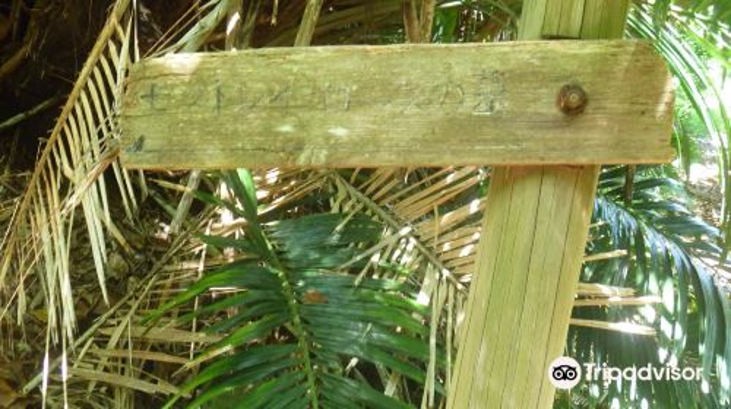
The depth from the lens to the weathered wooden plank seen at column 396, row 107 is 99.8 cm.
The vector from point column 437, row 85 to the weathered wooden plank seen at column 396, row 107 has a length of 4.0 cm.
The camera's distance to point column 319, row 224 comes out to 144.1 cm.
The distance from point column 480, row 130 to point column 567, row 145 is 7.5 cm.
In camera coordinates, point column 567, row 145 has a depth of 98.2 cm.
